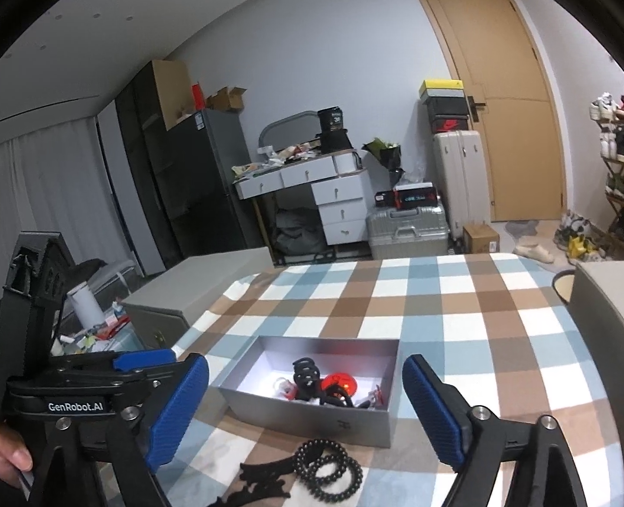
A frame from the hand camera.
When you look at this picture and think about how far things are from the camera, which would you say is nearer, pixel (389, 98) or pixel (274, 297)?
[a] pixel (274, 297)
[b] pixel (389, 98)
[a]
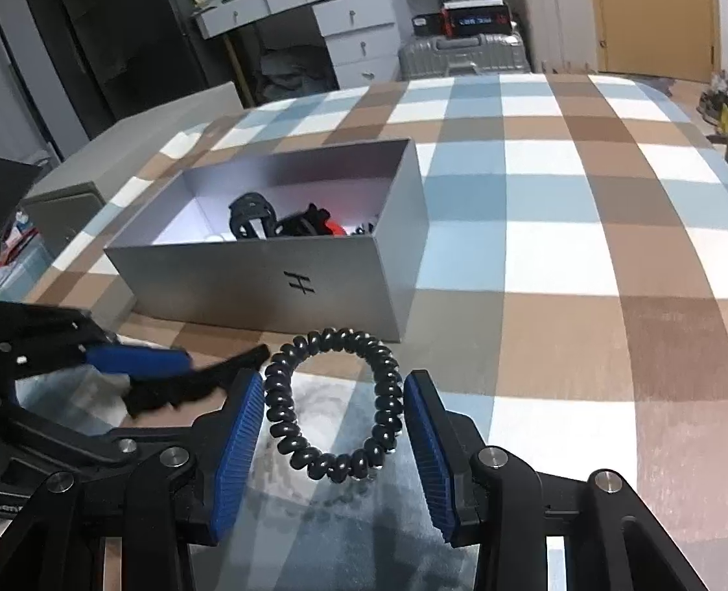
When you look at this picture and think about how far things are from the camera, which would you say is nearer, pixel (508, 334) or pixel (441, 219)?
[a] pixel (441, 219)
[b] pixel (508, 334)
[b]
